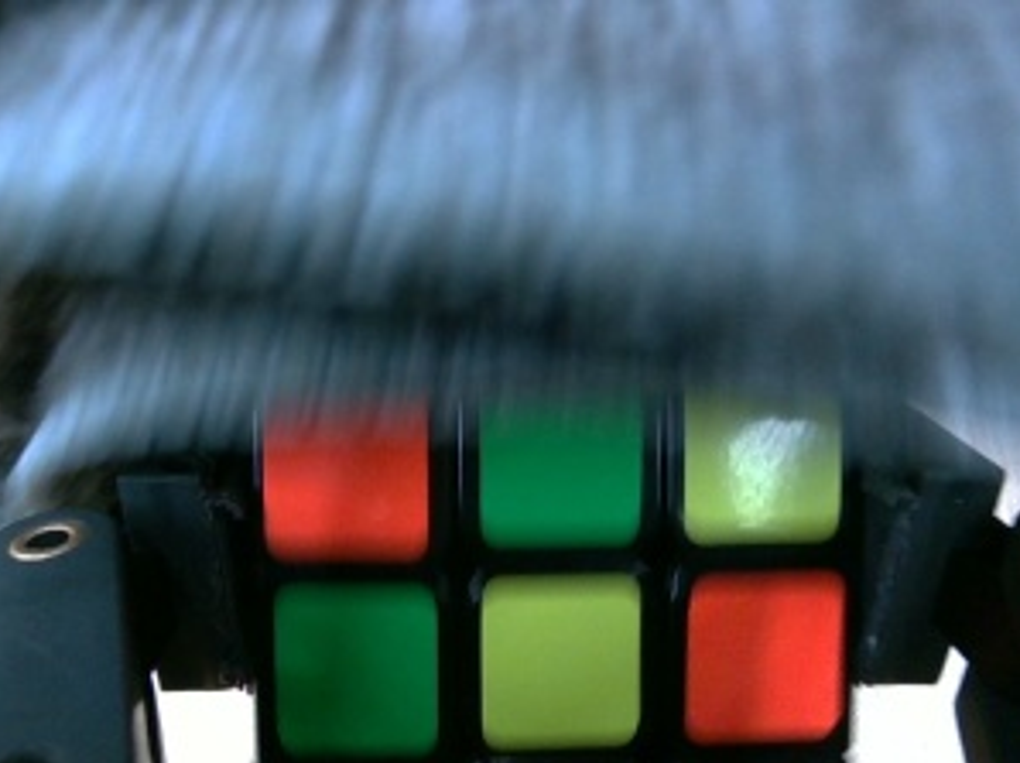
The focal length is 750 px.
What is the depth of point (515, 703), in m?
0.077
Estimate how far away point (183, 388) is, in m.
0.076
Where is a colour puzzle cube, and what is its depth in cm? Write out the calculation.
Position in the image: (556, 600)
Edges: (254, 609), (850, 609)
Size in the image = 850 - 254 = 596 px
Physical size ~ 6.1 cm
Depth = focal length * physical size / size in the image = 750 * 6.1 / 596 = 7.7 cm
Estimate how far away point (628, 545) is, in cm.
7.5
